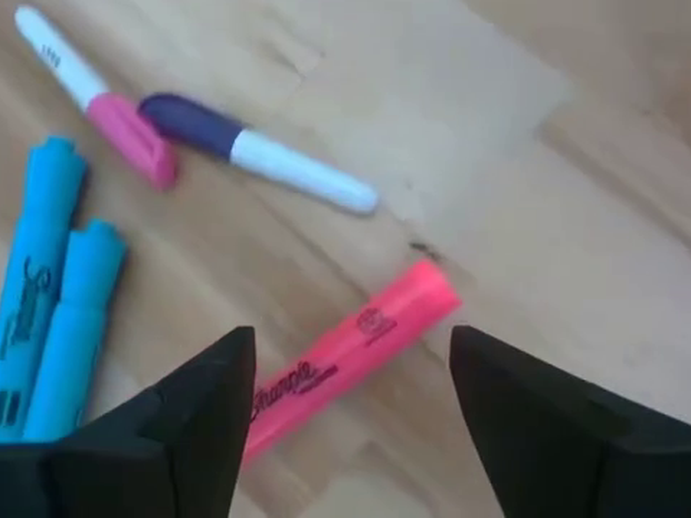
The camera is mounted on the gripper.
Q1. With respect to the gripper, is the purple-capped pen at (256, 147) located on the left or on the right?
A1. left

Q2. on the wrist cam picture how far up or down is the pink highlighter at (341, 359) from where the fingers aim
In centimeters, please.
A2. down by 2.2 centimeters

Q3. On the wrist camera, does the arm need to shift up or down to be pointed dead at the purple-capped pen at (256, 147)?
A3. up

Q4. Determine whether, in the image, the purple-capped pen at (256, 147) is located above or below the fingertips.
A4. above

